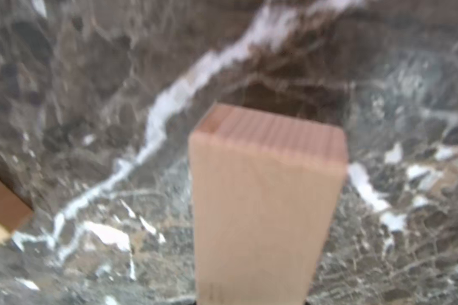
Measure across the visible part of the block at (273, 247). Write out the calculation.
Physical span ~ 2.9 cm
Edges: (194, 230), (319, 257)
Apparent span = sqrt((319 - 194)**2 + (257 - 230)**2) = 128 px
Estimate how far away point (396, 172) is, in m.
0.102
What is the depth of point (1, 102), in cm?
10.3
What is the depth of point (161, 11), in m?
0.083
